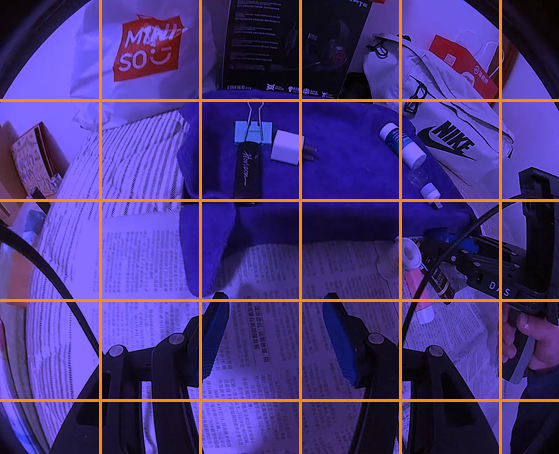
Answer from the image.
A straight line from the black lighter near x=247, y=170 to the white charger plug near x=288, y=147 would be 4.7 cm long.
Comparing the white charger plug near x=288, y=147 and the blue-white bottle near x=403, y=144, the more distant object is the blue-white bottle.
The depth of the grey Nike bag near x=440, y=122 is 24.8 cm.
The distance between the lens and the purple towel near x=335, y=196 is 20.1 cm.
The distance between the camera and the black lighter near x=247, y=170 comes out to 18.4 cm.
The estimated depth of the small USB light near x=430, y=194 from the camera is 21.7 cm.
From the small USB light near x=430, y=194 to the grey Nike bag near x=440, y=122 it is 17.8 cm.
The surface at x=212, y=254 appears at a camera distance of 12.6 cm.
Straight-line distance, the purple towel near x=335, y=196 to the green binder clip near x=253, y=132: 11.3 cm.
